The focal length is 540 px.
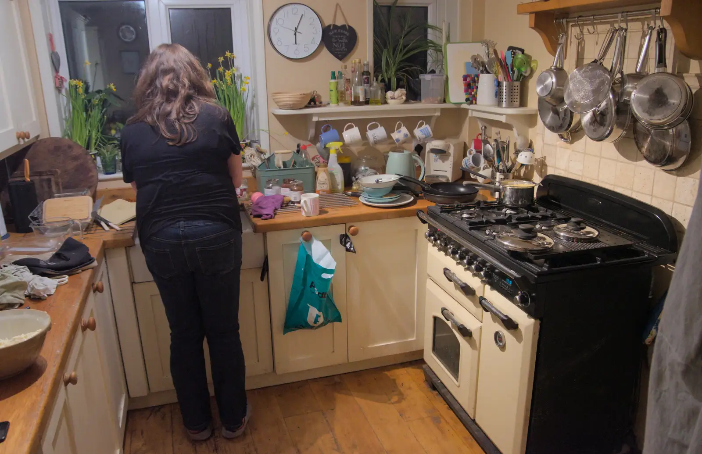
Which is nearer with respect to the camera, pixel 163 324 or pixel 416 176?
pixel 163 324

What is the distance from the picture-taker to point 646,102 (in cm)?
177

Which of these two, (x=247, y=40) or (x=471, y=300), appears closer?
(x=471, y=300)

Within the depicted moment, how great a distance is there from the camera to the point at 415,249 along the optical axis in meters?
2.61

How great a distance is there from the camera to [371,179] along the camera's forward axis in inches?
102

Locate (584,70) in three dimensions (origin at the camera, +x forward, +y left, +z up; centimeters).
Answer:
(201, -87, 58)

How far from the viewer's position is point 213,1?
109 inches

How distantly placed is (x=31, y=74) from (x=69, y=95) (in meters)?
0.21

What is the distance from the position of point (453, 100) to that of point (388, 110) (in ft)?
1.19

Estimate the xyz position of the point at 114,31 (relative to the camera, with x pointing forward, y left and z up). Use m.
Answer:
(2.72, 1.20, 0.99)

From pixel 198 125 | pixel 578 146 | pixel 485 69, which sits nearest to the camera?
pixel 198 125

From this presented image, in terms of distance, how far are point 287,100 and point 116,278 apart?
1152 millimetres

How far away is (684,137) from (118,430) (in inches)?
88.7

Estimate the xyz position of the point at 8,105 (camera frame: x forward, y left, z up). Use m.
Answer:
(2.08, 1.32, 0.47)

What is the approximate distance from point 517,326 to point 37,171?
84.8 inches

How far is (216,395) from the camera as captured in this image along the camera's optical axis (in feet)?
7.45

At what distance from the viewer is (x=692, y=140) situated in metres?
1.72

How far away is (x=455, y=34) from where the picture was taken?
2994mm

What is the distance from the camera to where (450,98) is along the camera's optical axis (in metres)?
2.93

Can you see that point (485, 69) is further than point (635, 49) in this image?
Yes

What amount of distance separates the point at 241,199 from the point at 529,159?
1384mm

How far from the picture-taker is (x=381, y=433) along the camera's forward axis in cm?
231

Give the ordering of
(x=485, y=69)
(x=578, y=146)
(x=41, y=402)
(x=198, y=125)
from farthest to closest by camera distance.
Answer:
1. (x=485, y=69)
2. (x=578, y=146)
3. (x=198, y=125)
4. (x=41, y=402)
